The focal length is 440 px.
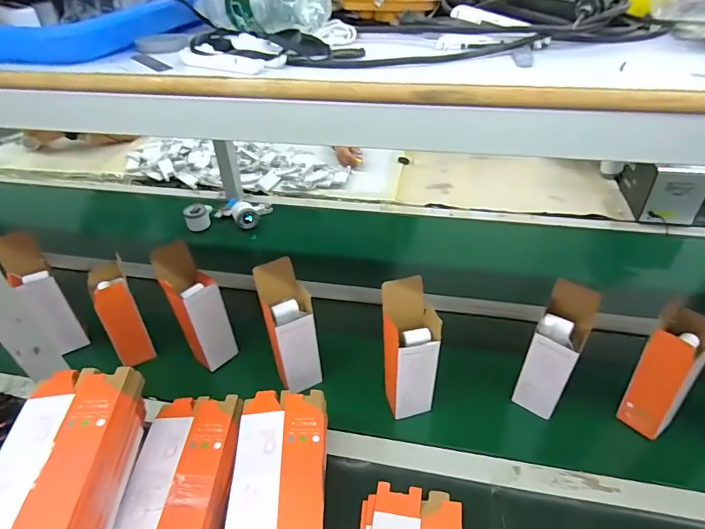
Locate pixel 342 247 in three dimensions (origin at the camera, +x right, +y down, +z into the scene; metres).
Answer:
(-0.037, -0.065, 1.691)

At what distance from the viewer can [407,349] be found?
0.64 m

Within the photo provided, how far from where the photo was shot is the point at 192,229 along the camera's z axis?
120.8 centimetres

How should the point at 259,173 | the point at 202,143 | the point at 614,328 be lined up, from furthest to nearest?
the point at 202,143 > the point at 259,173 > the point at 614,328

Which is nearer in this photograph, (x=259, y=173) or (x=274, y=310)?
(x=274, y=310)

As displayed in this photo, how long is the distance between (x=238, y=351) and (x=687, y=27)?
80.4cm

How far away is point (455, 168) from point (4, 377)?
48.52 inches

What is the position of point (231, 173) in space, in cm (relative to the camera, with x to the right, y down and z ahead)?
(-34.8, -26.0, 128.0)

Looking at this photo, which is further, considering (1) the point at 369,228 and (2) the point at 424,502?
(1) the point at 369,228

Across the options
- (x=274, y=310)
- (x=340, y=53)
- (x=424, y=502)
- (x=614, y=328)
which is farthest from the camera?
(x=614, y=328)

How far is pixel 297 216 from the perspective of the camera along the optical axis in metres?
1.54

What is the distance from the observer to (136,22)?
0.51 m

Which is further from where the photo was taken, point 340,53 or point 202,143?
point 202,143

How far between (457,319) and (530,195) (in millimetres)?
695

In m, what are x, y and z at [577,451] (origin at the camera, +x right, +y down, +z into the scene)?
(0.440, 0.366, 0.853)

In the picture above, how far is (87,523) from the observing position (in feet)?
1.54

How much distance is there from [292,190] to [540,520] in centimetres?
103.2

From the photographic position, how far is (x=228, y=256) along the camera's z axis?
1304 mm

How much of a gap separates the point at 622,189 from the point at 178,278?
1.18 metres

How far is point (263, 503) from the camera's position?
539 mm

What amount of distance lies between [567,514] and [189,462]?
525 millimetres

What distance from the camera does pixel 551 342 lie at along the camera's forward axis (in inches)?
24.74

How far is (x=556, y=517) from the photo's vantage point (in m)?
0.61
